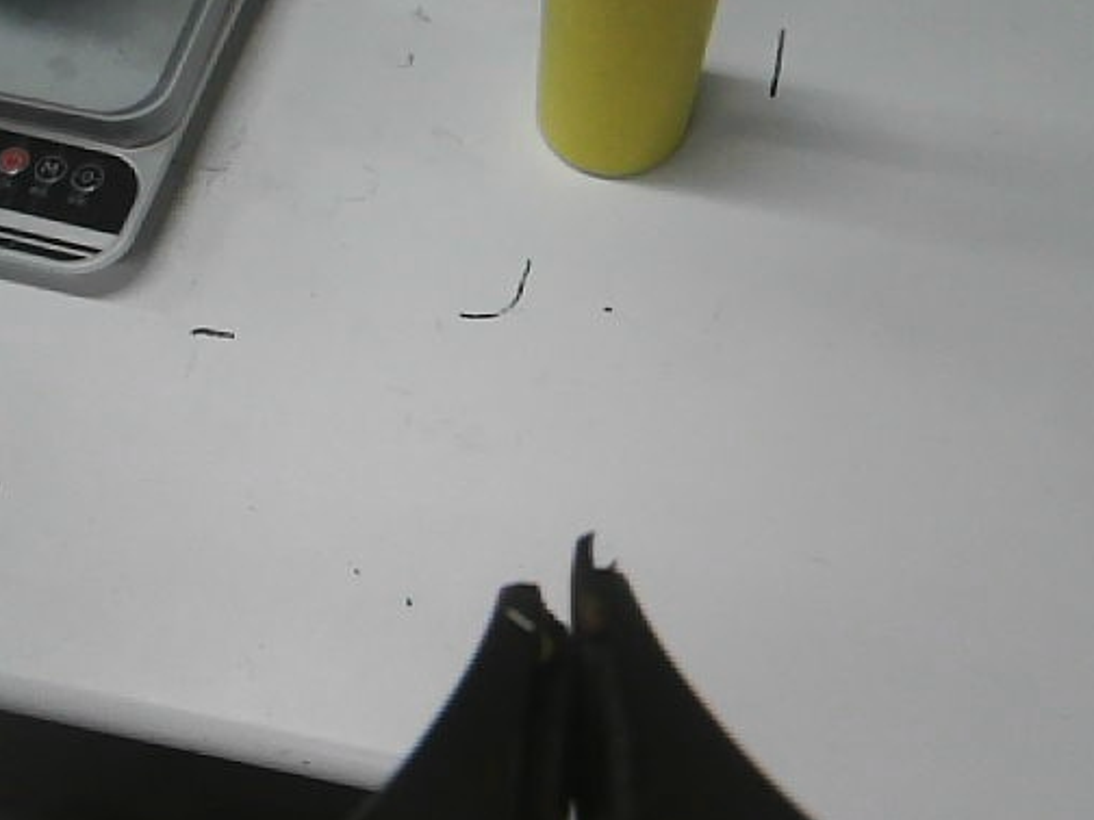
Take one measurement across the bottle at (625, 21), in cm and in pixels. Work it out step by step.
True size ~ 6.1 cm
Endpoints: (544, 17), (711, 27)
Size in pixels = sqrt((711 - 544)**2 + (27 - 17)**2) = 167 px
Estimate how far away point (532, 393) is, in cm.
39.2
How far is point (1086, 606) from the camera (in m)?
0.365
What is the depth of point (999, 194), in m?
0.441
